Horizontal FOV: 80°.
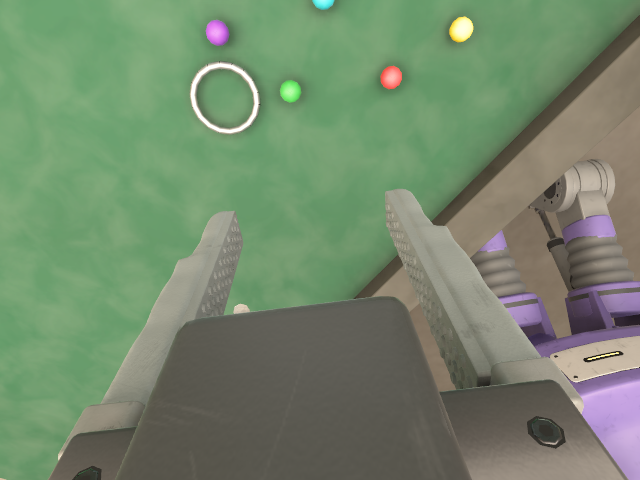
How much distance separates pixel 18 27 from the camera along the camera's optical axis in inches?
11.62

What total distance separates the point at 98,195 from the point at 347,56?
0.266 m

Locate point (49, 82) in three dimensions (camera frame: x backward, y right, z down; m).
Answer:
(-0.315, -0.225, -0.131)

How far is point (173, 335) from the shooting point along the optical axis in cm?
9.7

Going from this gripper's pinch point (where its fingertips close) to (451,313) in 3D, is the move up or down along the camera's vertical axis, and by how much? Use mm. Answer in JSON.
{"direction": "down", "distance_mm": 28}

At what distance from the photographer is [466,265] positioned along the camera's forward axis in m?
0.108

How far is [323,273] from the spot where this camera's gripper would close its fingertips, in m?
0.257

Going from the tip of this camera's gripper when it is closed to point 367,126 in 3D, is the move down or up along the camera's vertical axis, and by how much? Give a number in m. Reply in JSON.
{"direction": "up", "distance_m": 0.093}

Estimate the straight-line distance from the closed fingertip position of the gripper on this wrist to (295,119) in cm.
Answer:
19.7

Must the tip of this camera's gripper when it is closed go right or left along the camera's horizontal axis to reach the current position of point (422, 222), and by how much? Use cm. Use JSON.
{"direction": "right", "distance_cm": 3.9}

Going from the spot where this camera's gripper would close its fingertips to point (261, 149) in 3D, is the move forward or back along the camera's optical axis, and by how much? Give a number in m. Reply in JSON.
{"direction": "forward", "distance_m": 0.182}

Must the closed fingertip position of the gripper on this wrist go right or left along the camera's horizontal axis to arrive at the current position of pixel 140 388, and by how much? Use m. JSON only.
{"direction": "left", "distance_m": 0.036}

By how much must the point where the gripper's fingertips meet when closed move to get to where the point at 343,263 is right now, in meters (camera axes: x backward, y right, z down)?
(-0.247, 0.029, 0.036)

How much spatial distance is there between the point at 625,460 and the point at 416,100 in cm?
48.4

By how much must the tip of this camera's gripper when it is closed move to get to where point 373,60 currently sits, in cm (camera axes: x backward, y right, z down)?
(-14.9, 4.8, -14.0)

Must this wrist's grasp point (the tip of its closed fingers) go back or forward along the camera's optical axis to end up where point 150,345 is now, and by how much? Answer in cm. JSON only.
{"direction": "back", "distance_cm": 7.4}

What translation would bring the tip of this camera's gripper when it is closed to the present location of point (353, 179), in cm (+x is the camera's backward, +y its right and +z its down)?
(-20.0, 3.6, -4.9)

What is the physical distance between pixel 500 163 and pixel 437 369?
1376 millimetres

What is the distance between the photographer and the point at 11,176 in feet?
1.157

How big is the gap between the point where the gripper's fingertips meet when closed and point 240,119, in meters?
0.205
